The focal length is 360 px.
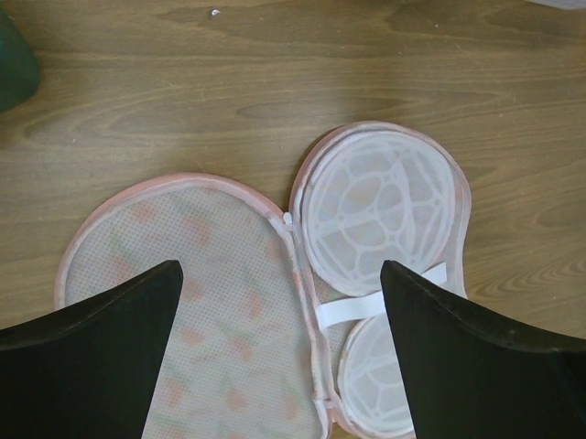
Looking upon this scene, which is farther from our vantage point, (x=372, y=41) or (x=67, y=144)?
(x=372, y=41)

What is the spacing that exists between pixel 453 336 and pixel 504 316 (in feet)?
0.05

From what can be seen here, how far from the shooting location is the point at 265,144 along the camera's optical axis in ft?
0.99

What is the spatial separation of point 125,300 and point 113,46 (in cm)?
23.5

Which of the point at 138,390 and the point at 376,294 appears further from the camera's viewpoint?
the point at 376,294

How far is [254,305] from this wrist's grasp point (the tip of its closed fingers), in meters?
0.18

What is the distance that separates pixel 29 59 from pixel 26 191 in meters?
0.09

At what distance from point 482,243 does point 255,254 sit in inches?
9.80

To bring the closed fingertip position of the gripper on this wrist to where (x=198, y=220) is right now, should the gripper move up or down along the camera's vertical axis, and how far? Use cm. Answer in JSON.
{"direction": "up", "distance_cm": 2.1}

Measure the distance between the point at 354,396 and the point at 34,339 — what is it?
0.33 m

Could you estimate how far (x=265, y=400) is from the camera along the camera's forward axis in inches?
13.45

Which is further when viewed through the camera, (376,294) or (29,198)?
(376,294)

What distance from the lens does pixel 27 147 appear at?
0.837 feet

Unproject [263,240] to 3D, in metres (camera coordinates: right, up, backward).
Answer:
(-0.028, -0.015, -0.313)

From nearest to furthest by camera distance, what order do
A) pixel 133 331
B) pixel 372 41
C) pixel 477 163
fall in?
pixel 133 331, pixel 372 41, pixel 477 163

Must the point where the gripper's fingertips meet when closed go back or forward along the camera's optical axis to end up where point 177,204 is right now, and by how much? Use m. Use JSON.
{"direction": "forward", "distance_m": 0.138}

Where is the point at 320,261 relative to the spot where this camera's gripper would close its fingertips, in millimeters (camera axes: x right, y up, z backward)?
(29, -14, -163)

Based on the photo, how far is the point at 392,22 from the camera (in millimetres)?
316

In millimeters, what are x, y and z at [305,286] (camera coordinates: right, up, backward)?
(9, -57, -324)

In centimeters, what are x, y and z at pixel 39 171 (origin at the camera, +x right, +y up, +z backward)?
(-18.7, 3.8, -26.0)

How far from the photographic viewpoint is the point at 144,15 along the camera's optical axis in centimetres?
26.2

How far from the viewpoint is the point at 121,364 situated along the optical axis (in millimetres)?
99

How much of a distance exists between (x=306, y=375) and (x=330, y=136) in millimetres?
227

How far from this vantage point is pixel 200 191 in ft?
0.95

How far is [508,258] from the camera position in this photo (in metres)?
0.40

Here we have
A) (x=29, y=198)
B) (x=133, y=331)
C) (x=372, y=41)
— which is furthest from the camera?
(x=372, y=41)

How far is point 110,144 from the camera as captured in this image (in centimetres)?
27.0
